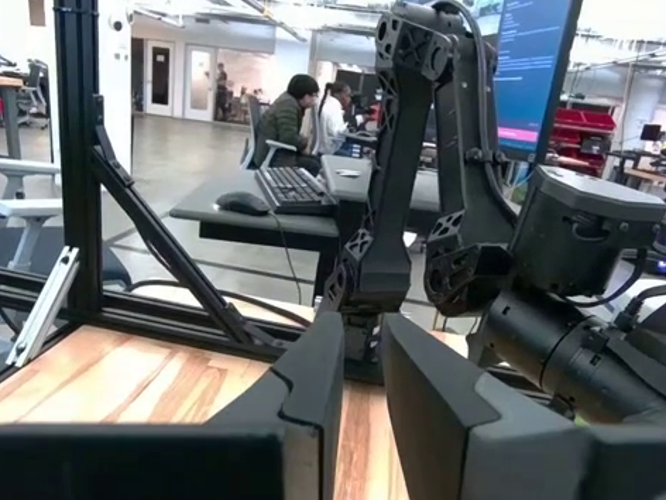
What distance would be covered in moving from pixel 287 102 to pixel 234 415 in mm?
3511

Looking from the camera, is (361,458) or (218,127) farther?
(218,127)

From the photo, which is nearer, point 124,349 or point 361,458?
point 361,458

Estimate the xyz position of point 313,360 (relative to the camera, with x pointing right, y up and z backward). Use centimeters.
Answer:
(-0.3, -1.9, -7.7)

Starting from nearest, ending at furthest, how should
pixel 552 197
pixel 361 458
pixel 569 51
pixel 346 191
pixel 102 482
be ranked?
pixel 102 482 < pixel 552 197 < pixel 361 458 < pixel 569 51 < pixel 346 191

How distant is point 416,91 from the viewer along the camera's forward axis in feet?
1.484

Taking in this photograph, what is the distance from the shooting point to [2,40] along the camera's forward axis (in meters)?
4.413

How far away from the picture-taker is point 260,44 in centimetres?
491.9

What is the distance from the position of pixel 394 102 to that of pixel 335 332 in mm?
408

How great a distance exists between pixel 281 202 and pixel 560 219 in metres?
0.801

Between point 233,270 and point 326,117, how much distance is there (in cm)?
150.8

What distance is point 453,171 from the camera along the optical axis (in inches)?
14.52

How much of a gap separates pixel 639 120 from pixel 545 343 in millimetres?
5710

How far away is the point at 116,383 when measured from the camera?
0.493 metres

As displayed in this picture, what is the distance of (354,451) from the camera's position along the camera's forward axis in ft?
1.484

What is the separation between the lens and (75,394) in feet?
1.530

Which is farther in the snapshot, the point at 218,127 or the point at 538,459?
the point at 218,127

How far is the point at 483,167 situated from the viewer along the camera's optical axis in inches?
14.38

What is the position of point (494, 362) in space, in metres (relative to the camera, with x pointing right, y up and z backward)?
(0.120, -0.083, -0.341)

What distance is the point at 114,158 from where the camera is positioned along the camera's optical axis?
0.539m

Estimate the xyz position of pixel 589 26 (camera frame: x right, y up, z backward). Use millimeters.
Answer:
(2513, 2195, -4537)

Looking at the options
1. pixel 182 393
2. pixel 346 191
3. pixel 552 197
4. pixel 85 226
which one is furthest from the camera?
pixel 346 191

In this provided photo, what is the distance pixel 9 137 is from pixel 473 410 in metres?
4.048
